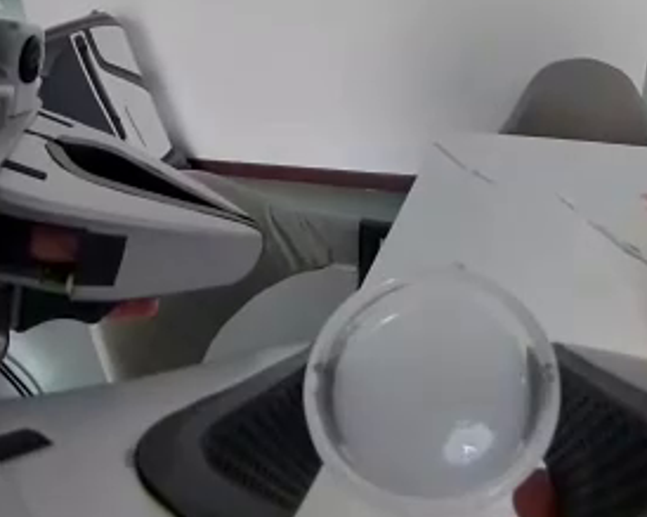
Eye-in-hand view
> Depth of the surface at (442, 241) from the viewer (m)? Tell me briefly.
The depth of the surface at (442, 241) is 0.382 metres.
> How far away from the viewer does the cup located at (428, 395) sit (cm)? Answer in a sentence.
The cup located at (428, 395) appears at a camera distance of 8.3 centimetres.
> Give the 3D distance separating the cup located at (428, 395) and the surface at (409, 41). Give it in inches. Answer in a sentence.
The actual distance between the cup located at (428, 395) and the surface at (409, 41) is close to 57.2 inches.
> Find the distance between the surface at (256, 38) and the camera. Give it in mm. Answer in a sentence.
The surface at (256, 38) lies at roughly 1477 millimetres from the camera.
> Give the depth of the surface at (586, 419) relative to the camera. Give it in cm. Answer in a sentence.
The surface at (586, 419) appears at a camera distance of 6.5 centimetres.
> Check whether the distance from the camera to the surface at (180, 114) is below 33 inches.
Nope.
